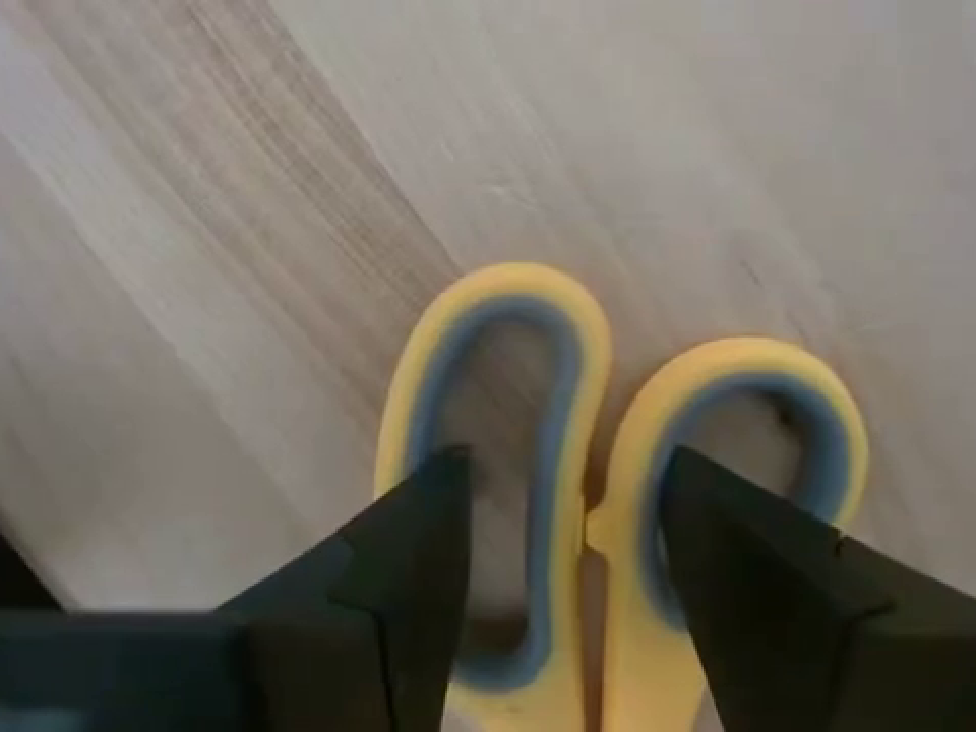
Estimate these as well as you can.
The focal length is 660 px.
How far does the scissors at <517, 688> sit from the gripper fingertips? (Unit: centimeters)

3.4 cm in a straight line.

